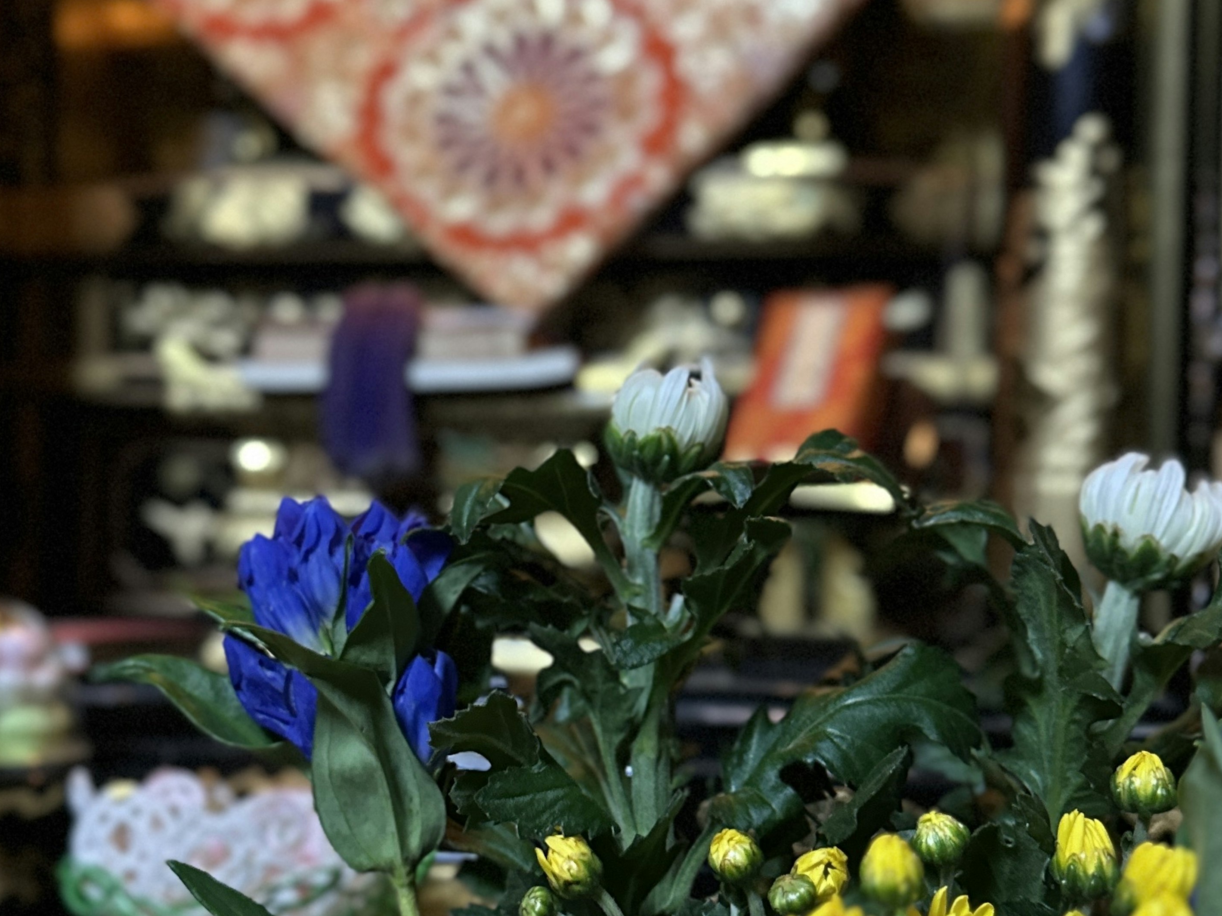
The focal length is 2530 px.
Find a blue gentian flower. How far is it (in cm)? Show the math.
Location: (329, 607)
Opposite edges: (307, 757), (325, 499)
Apparent span = √((325 - 307)² + (757 - 499)²) = 259 px
Physical span ≈ 5.5 cm
Depth = focal length · physical span / apparent span = 2530 · 5.5 / 259 = 53.7 cm
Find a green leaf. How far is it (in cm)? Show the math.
Location: (1055, 689)
Opposite edges: (1039, 523), (1050, 840)
Apparent span = √((1050 - 1039)² + (840 - 523)²) = 317 px
Physical span ≈ 6.6 cm
Depth = focal length · physical span / apparent span = 2530 · 6.6 / 317 = 52.7 cm
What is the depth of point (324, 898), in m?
0.915
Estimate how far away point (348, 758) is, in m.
0.537
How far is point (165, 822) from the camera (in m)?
0.950
